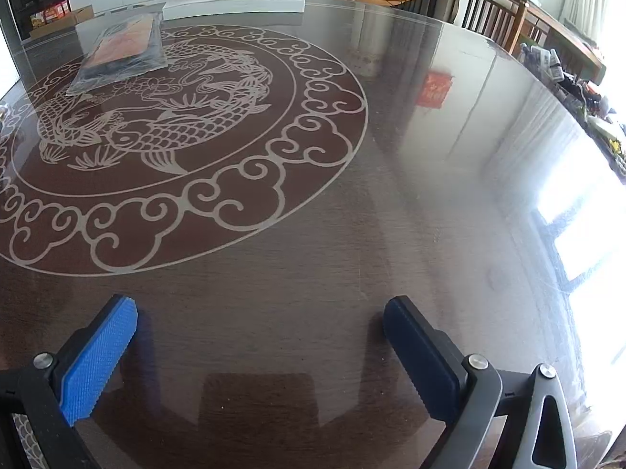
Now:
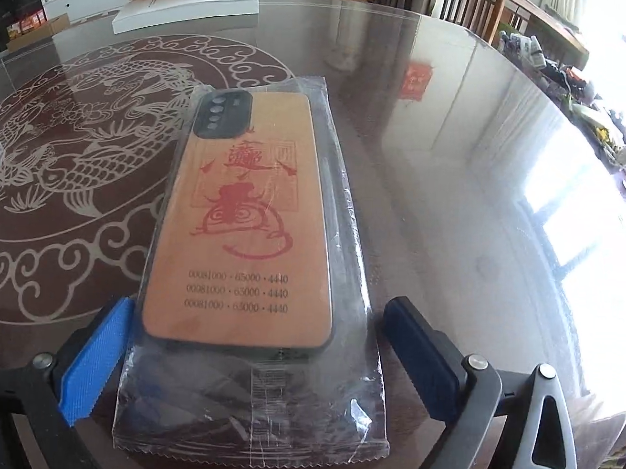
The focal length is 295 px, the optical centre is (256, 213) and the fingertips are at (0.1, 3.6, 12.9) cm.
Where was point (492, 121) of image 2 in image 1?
[509, 132]
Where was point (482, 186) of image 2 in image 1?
[495, 196]
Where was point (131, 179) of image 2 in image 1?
[214, 143]
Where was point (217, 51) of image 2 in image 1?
[274, 42]
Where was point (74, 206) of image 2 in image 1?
[154, 164]
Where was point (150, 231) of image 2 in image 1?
[240, 188]
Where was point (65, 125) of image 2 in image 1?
[131, 95]
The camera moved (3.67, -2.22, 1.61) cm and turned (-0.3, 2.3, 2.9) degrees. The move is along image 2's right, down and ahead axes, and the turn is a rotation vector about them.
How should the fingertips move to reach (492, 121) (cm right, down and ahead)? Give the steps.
Match in image 1: (509, 132)
Lens distortion: too large to triangulate
Depth ≈ 20.6 cm
Right of the camera ≈ 22.8 cm
Down from the camera ≈ -8.8 cm
Offset = (right, down, depth) - fingertips = (22.8, -8.8, 20.6) - (0.1, 3.6, 12.9) = (22.7, -12.4, 7.7) cm
Between the fingers? no
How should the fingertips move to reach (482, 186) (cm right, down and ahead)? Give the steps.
Match in image 1: (495, 196)
Lens distortion: too large to triangulate
Depth ≈ 15.6 cm
Right of the camera ≈ 15.3 cm
Down from the camera ≈ -1.8 cm
Offset = (right, down, depth) - fingertips = (15.3, -1.8, 15.6) - (0.1, 3.6, 12.9) = (15.2, -5.4, 2.7) cm
Between the fingers? no
